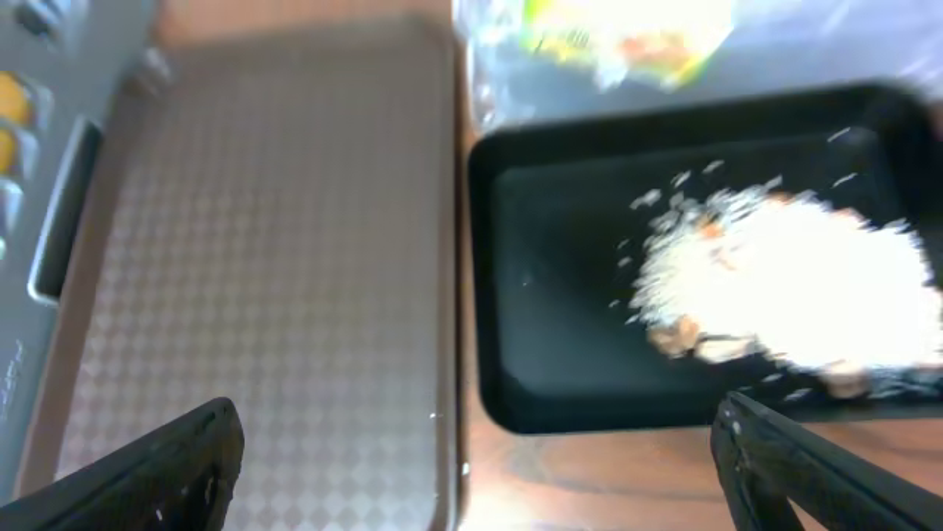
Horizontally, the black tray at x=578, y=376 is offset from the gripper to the right.
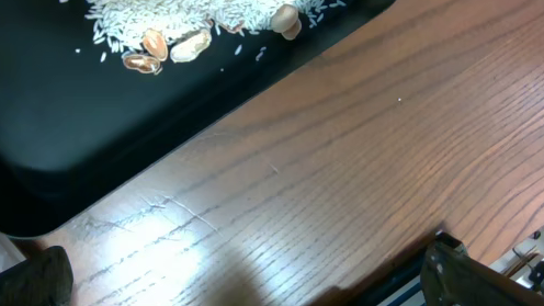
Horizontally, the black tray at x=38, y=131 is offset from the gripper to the left.
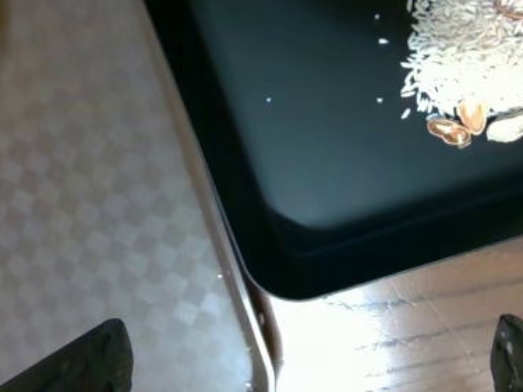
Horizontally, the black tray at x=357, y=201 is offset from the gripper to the right.
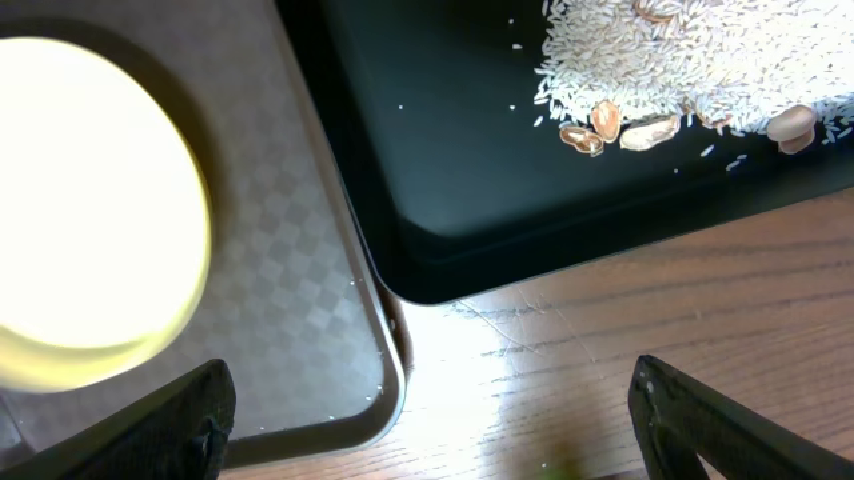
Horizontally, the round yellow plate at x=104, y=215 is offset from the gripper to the left.
